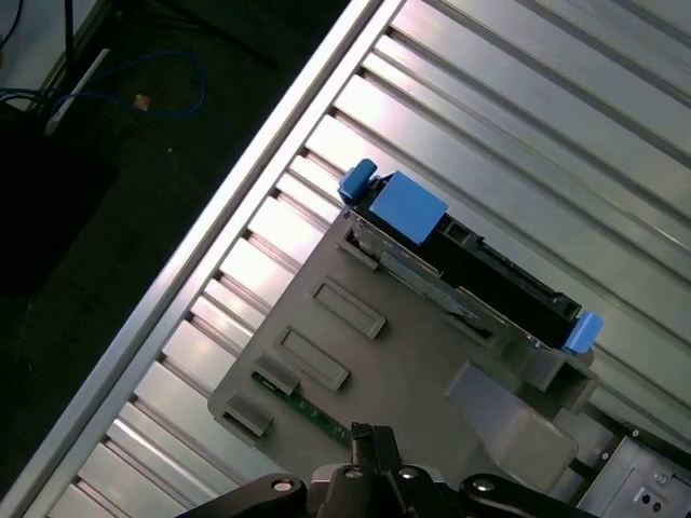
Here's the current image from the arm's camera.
Q1. quick q: the spot at pixel 149,99 under 80 cm from the cam? Yes or no?
A1. no

Q2. Looking at this photo, what's the depth of the spot at pixel 133,314? Use centimeters. Round it.
A2. Measured from the camera, the spot at pixel 133,314 is 34 cm away.

Q3. The spot at pixel 42,449 closer than 50 cm to the lens? Yes or no?
A3. yes

Q4. please estimate depth for the spot at pixel 320,350
Use centimeters. Round it.
A4. From the lens, the spot at pixel 320,350 is about 32 cm away.

